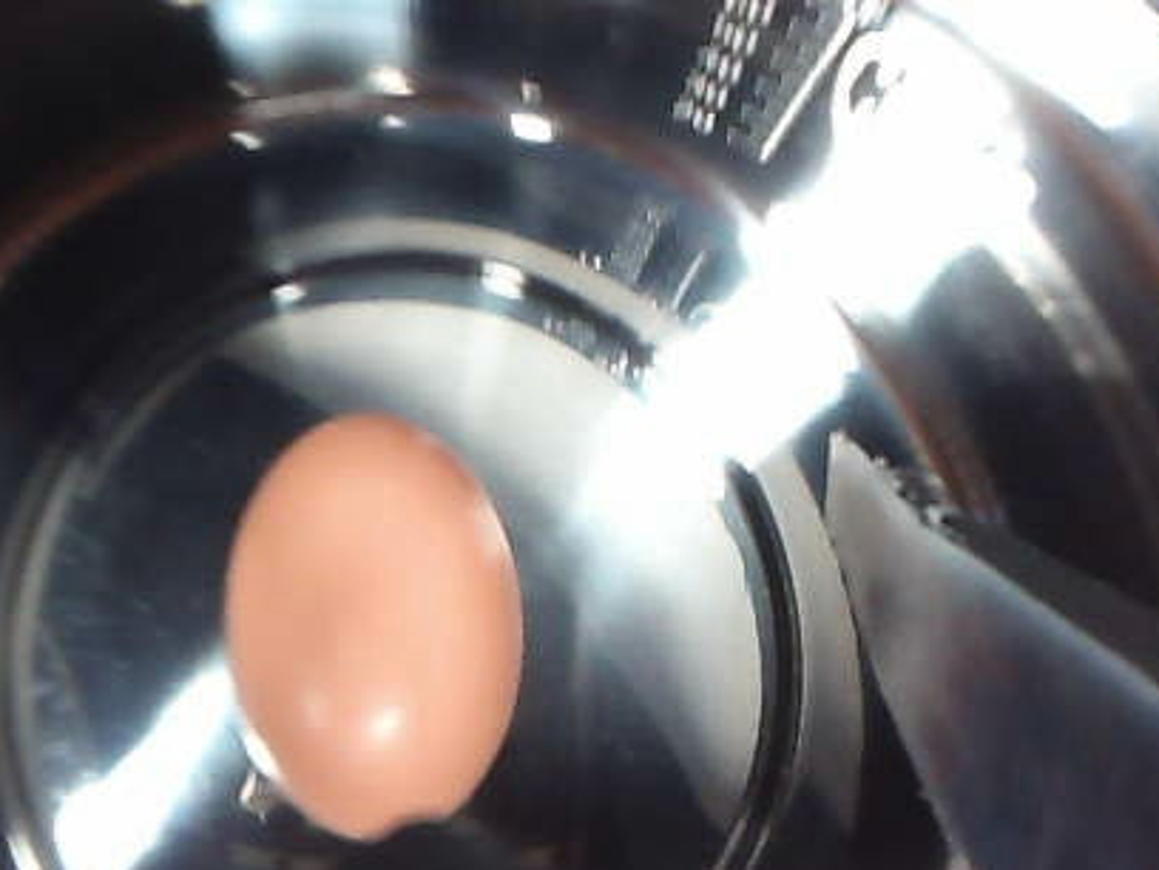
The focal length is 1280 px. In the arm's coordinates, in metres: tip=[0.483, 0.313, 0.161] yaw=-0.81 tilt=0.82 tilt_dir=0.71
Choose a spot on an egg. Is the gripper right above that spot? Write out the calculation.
Egg: at (376, 624)
Going straight down, the gripper lands at: (386, 573)
Gap right in the picture ≈ -0.001 m
Gap up in the picture ≈ -0.006 m
Picture right, in the arm's axes = (cos(yaw), sin(yaw)) = (cos(-0.81), sin(-0.81)) = (0.689, -0.724)
Picture up, in the arm's axes = (-sin(yaw), cos(yaw)) = (0.724, 0.689)
Move = gap right · picture right + gap up · picture up = -0.001 · (0.689, -0.724) + (-0.006) · (0.724, 0.689) = (-0.005, -0.003) m
New position = tip + move = (0.483, 0.313) + (-0.005, -0.003) = (0.478, 0.310) m
Distance to move = √((-0.005)² + (-0.003)²) = 0.006 m
Lined up (within 0.02 m)? 0.006 < 0.02, so yes
